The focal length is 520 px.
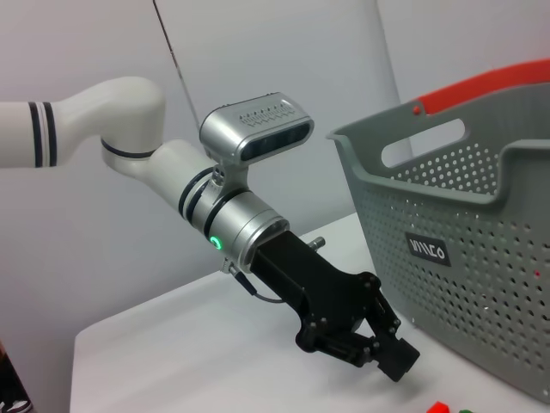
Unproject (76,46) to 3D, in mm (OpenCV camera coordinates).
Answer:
(-297, -238, 770)

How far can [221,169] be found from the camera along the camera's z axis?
0.448 meters

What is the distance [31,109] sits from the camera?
1.545 feet

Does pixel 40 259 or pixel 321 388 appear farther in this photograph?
pixel 40 259

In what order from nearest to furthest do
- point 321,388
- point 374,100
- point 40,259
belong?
point 321,388 → point 40,259 → point 374,100

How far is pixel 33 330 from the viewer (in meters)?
0.803

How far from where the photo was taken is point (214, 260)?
882 mm

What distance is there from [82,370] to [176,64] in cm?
46.3

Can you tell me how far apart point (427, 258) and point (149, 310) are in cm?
48.9

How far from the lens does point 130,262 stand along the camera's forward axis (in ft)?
2.743

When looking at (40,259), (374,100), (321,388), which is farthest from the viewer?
(374,100)

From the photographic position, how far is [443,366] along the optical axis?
44.1 cm

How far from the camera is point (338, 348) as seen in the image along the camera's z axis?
0.394 metres

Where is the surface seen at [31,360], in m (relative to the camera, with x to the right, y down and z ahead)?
(-0.381, 0.233, 0.807)

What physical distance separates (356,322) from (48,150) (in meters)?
0.313

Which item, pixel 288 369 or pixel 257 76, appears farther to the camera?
pixel 257 76

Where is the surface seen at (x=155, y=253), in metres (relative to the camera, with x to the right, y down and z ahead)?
(-0.201, 0.073, 0.848)

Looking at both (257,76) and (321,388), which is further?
(257,76)

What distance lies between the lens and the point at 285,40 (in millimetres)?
848

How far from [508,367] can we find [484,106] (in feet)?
1.065

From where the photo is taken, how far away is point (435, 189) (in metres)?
0.368

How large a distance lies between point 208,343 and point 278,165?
37.0 centimetres

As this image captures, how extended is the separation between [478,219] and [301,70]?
1.920 feet
